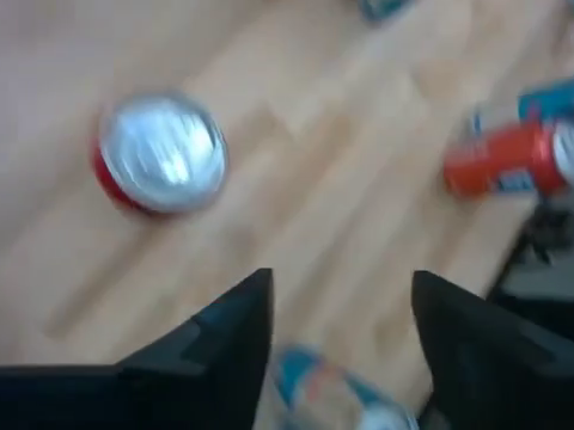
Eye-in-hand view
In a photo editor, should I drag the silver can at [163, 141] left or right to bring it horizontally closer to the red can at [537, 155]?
Right

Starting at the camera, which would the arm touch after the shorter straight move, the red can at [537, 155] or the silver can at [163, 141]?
The silver can

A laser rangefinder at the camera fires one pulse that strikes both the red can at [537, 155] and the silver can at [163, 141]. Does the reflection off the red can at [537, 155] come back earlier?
No

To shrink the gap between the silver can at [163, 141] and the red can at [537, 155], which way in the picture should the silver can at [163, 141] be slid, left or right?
Right

